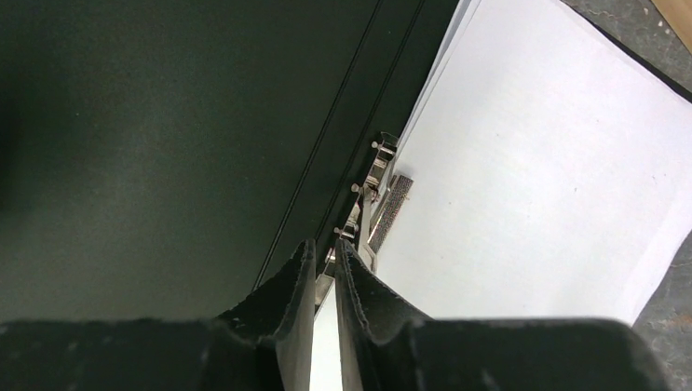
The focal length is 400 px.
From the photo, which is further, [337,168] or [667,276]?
[667,276]

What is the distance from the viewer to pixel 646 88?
248 millimetres

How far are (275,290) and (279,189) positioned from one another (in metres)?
0.112

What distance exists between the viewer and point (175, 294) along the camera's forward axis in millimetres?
199

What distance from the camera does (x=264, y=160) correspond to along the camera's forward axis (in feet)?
0.644

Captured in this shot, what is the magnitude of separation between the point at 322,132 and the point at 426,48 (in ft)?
0.225

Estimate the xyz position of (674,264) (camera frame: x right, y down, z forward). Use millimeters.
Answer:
(229, 49, 287)

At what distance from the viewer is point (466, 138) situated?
225 mm

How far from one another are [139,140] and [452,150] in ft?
0.522

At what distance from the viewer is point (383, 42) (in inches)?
7.92

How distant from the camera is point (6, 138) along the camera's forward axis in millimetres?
167

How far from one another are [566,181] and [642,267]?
0.095 meters

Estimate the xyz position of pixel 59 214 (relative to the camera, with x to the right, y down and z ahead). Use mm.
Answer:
(-132, 9, 178)

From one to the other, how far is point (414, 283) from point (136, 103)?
17.4 cm

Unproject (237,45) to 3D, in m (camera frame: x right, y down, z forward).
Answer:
(-0.050, -0.069, 0.183)

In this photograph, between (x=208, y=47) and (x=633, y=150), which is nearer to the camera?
(x=208, y=47)

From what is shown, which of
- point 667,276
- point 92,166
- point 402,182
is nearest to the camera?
point 92,166

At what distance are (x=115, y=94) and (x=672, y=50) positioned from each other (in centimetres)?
30.9

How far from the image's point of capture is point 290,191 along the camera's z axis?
20.3 cm

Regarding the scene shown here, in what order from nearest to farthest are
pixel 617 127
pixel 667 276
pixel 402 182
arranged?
pixel 402 182 → pixel 617 127 → pixel 667 276

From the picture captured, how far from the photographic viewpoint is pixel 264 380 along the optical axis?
50mm

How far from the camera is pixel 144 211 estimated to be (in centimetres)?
18.6

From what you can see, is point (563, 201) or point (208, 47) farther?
point (563, 201)
